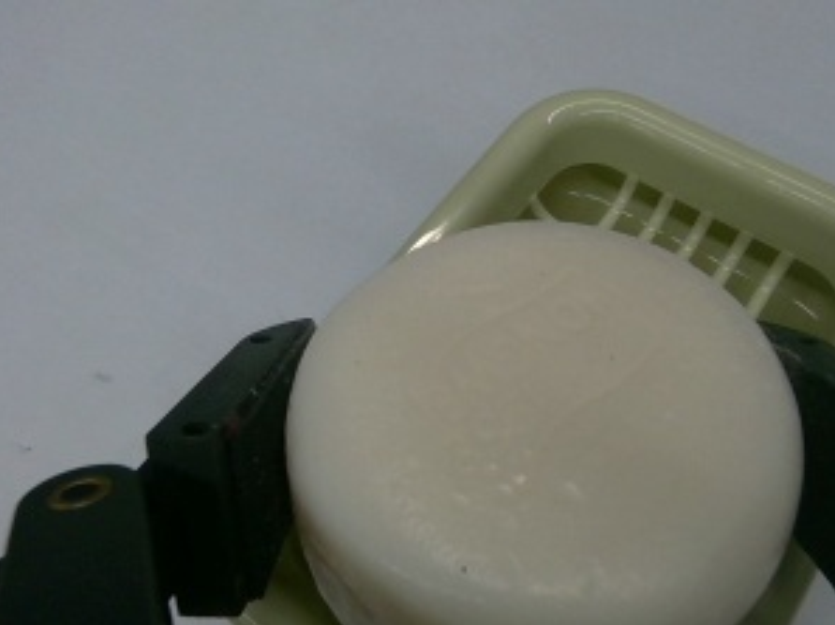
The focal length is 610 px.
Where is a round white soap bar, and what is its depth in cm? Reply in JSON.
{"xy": [546, 437], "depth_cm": 6.8}
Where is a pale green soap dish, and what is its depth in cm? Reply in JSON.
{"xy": [600, 161], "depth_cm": 13.2}
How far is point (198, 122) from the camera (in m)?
0.177
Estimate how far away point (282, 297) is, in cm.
15.1
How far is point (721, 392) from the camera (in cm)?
7.0
